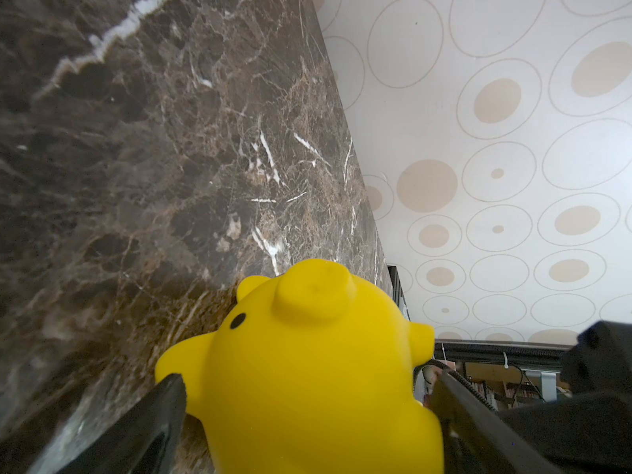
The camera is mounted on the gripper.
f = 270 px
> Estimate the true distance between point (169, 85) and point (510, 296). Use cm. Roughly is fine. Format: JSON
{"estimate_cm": 72}
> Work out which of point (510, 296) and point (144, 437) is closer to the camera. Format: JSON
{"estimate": "point (144, 437)"}
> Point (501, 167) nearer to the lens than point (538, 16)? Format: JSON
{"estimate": false}
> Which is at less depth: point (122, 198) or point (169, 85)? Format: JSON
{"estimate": "point (122, 198)"}
